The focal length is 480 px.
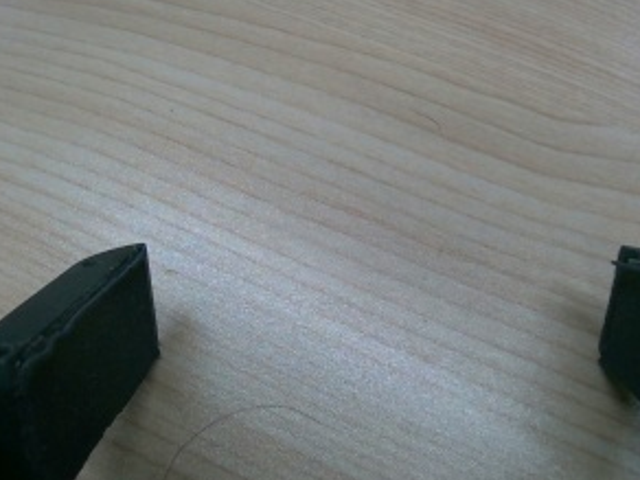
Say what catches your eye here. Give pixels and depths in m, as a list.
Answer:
- bare table [364,156]: 0.117 m

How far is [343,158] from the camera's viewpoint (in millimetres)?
117

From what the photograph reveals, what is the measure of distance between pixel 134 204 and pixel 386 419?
0.244 feet

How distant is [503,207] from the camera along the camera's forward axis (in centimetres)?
11.0

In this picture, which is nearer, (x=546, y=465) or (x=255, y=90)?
(x=546, y=465)

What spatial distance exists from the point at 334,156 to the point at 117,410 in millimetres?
73

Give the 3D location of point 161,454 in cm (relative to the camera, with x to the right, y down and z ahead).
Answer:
(-3.0, 4.0, 9.0)

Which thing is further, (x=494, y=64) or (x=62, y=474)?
(x=494, y=64)

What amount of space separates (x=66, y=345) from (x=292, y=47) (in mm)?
103

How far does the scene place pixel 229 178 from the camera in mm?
116

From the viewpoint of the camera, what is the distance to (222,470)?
8.9cm

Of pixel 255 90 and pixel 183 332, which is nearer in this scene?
pixel 183 332

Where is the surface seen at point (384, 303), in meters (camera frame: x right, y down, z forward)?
(0.014, 0.013, 0.101)

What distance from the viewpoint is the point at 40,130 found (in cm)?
12.5

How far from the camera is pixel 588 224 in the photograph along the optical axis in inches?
4.23

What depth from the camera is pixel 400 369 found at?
95 mm

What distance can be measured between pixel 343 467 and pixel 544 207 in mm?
73

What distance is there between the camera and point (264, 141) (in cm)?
12.1
